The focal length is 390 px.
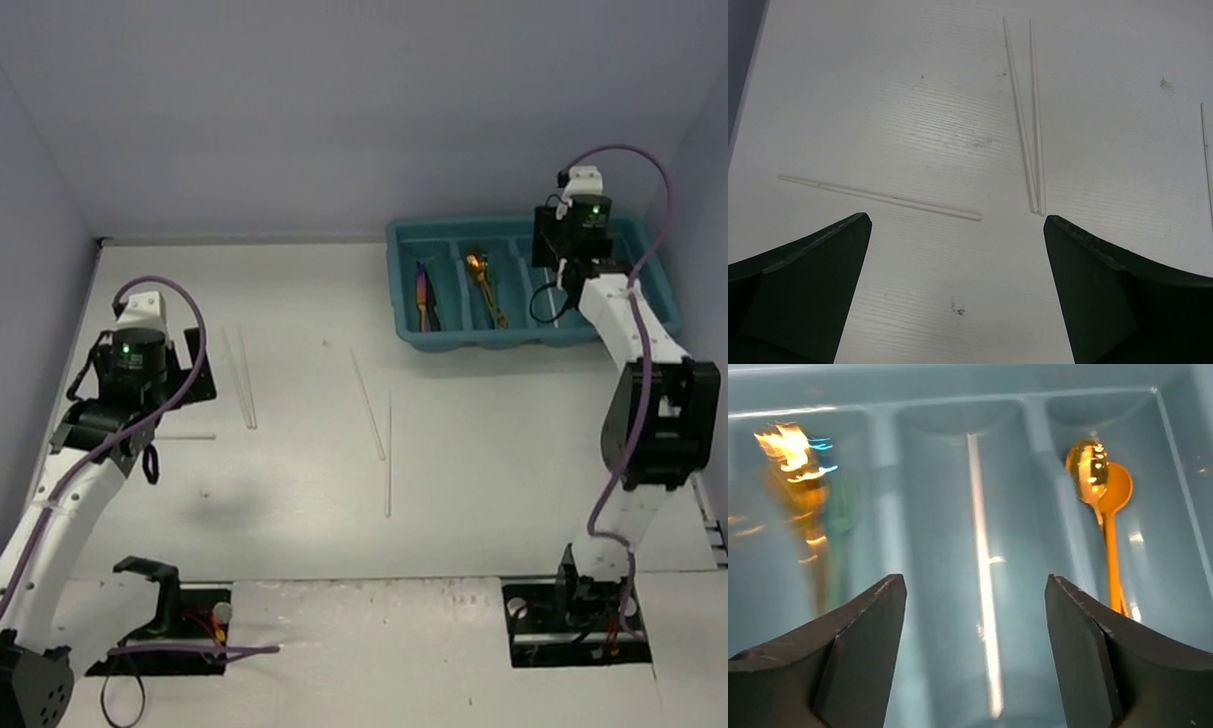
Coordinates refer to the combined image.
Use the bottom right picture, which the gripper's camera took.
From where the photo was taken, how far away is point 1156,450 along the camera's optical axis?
0.325 metres

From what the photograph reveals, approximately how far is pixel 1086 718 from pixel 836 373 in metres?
0.258

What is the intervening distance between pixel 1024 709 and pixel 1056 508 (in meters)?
0.154

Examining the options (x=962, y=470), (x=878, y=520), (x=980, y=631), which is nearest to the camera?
(x=878, y=520)

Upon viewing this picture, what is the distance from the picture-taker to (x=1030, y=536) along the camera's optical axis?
1.029ft

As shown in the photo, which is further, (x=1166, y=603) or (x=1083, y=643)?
(x=1166, y=603)

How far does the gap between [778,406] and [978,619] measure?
0.719 feet

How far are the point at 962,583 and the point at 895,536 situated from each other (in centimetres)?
8.6

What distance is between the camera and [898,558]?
0.819ft

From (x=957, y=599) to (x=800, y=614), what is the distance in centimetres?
12.2

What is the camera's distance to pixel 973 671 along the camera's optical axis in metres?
0.308

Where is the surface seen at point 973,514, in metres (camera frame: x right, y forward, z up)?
(0.003, 0.331, 0.027)

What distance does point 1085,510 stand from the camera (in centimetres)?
33.2

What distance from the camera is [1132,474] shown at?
0.341m

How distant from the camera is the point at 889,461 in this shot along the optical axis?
282 mm

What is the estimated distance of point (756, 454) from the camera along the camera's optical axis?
11.48 inches

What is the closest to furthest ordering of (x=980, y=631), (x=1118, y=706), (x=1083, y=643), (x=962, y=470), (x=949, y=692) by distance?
1. (x=1118, y=706)
2. (x=1083, y=643)
3. (x=949, y=692)
4. (x=980, y=631)
5. (x=962, y=470)

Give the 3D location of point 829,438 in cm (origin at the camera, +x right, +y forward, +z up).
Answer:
(-11.4, 31.1, 8.7)

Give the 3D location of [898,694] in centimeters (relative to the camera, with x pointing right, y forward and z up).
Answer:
(-4.7, 25.8, -9.7)

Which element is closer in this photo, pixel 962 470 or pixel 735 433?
pixel 735 433

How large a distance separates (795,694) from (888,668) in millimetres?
63

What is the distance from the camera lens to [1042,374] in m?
0.291
